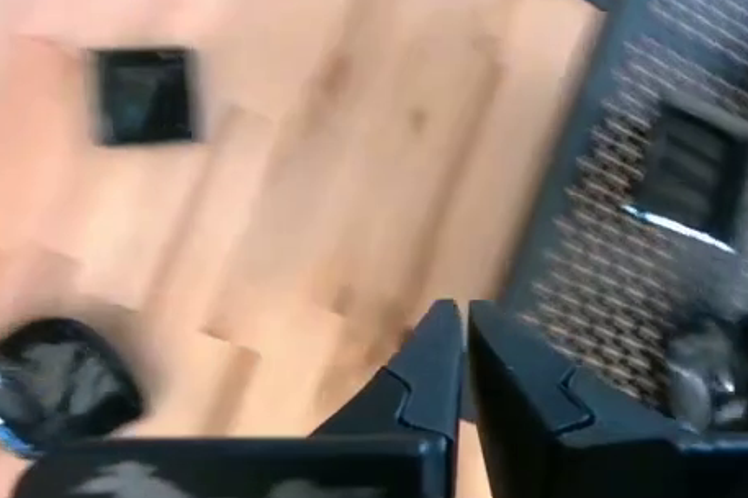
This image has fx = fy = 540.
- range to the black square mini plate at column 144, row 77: 34.6 centimetres.
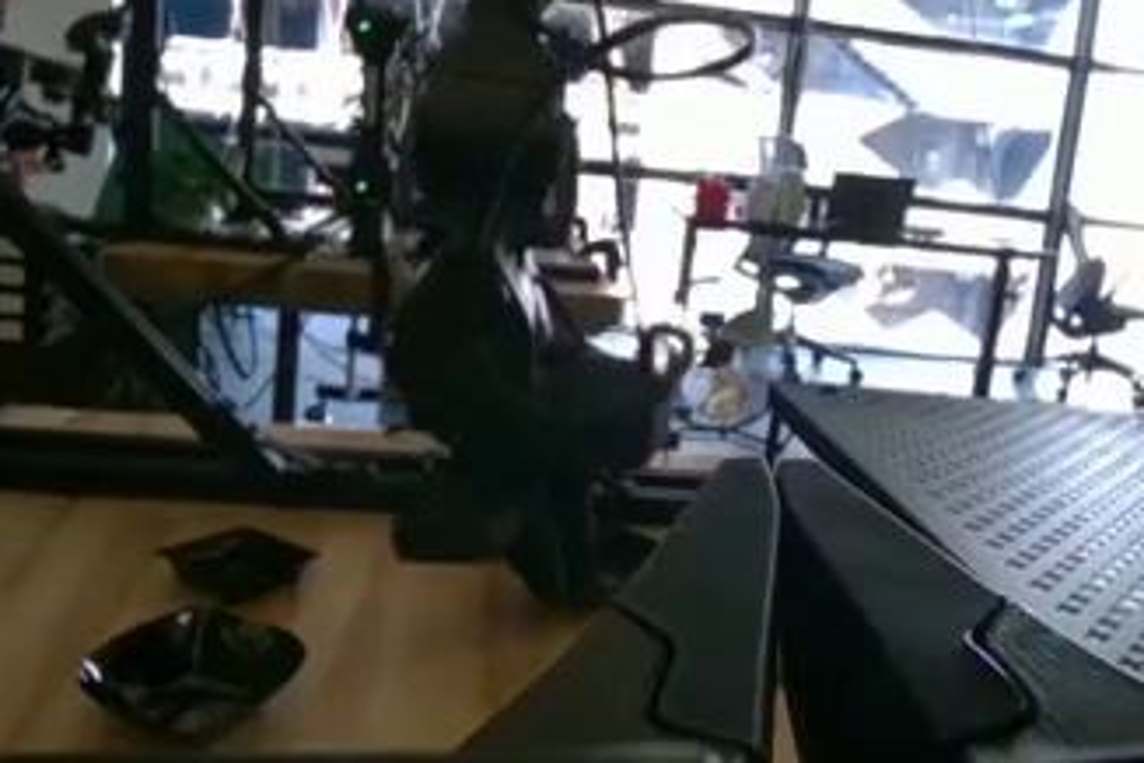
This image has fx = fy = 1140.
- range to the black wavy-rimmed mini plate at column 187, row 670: 47.8 centimetres.
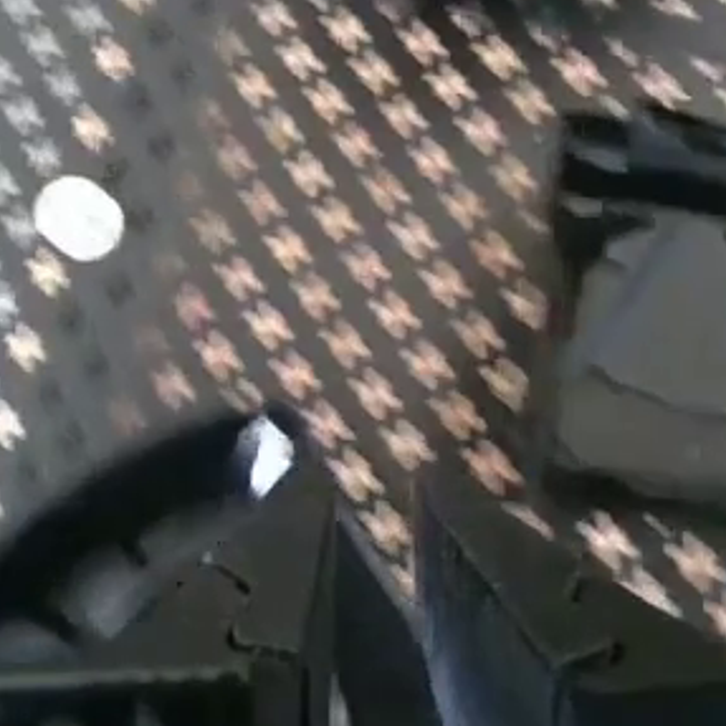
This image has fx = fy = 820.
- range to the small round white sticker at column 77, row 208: 17.0 centimetres.
